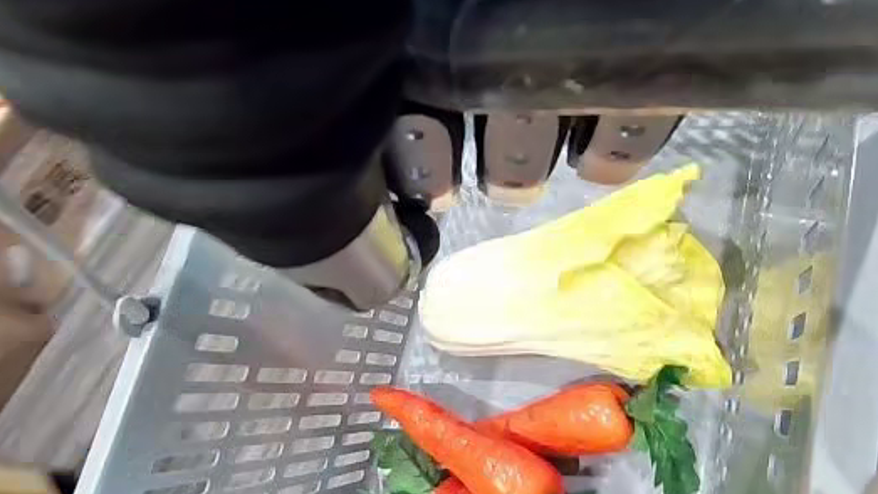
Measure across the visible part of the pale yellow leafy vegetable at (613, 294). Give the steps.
Real size: about 19.0 cm
Endpoints: (429, 333), (720, 272)
Size in pixels = sqrt((720 - 429)^2 + (333 - 272)^2) = 297 px
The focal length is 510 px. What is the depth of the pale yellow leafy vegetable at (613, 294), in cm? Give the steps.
Depth = focal length * real size / size in pixels = 510 * 19.0 / 297 = 32.6 cm
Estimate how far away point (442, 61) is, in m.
0.07
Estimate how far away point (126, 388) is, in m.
0.22
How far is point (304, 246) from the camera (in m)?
0.08
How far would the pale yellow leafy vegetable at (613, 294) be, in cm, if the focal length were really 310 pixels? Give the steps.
Depth = focal length * real size / size in pixels = 310 * 19.0 / 297 = 19.8 cm
